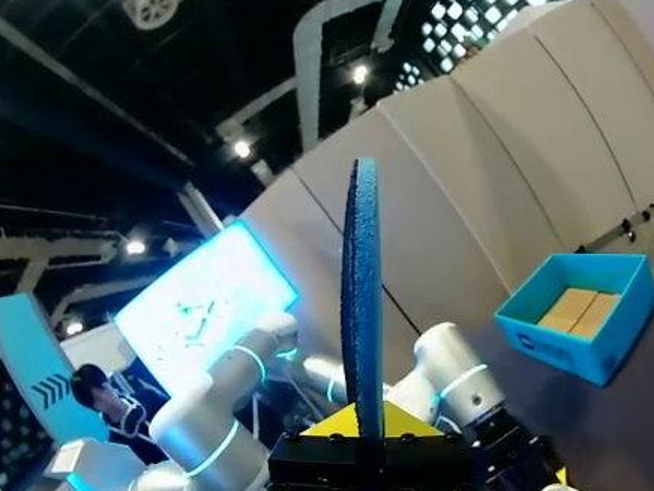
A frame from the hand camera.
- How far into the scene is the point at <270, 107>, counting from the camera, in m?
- 5.187 m
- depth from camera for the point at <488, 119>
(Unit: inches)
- 81.3 in
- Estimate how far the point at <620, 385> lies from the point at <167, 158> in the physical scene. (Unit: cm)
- 571.9 cm
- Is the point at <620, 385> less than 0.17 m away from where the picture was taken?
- no
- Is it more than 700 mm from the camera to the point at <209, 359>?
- yes
